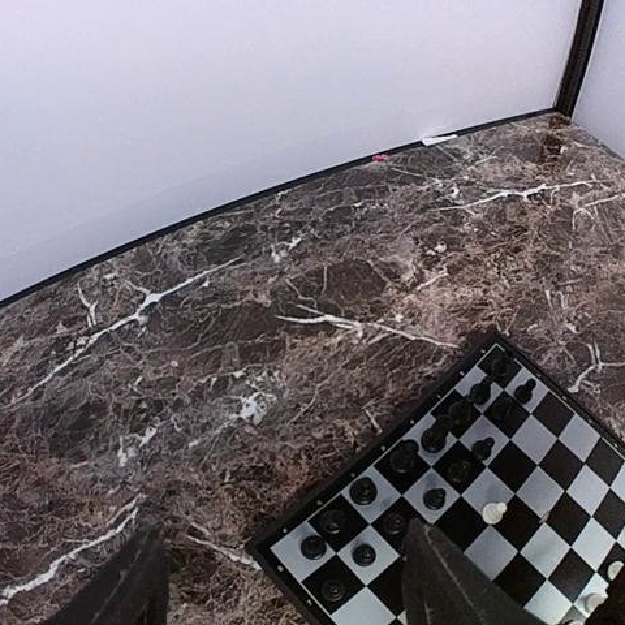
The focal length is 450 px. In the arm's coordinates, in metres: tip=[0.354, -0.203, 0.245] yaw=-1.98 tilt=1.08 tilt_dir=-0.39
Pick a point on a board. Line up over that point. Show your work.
Board: pixel (527, 501)
Going straight down, the gripper lands at: (301, 591)
Offset right in the picture ~ 0.172 m
Offset up in the picture ~ 0.045 m
Picture right, in the arm's axes = (cos(yaw), sin(yaw)) = (cos(-1.98), sin(-1.98)) = (-0.398, -0.917)
Picture up, in the arm's axes = (-sin(yaw), cos(yaw)) = (0.917, -0.398)
Move = offset right * picture right + offset up * picture up = 0.172 * (-0.398, -0.917) + 0.045 * (0.917, -0.398) = (-0.027, -0.176) m
Goal = tip + move = (0.354, -0.203) + (-0.027, -0.176) = (0.327, -0.379) m
Length of the move = sqrt((-0.027)**2 + (-0.176)**2) = 0.178 m
Lined up already (within 0.02 m)? 0.178 >= 0.02, so no
